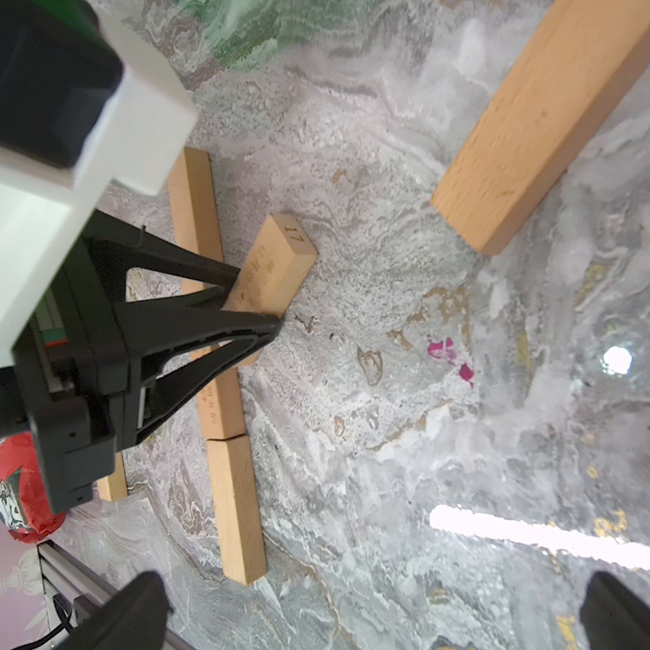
<question>Do you know how far the fingertips are from the wood block @ (x=281, y=257)? Roughly is fine. Use a full sentence.</question>
<answer>From the end effector fingertips to the wood block @ (x=281, y=257) it is 135 millimeters.</answer>
<question>Measure the gap from the fingertips to the wooden block @ (x=609, y=23). Roughly is fine. Use a full sentence.</question>
<answer>The Euclidean distance from the gripper fingertips to the wooden block @ (x=609, y=23) is 135 millimeters.</answer>
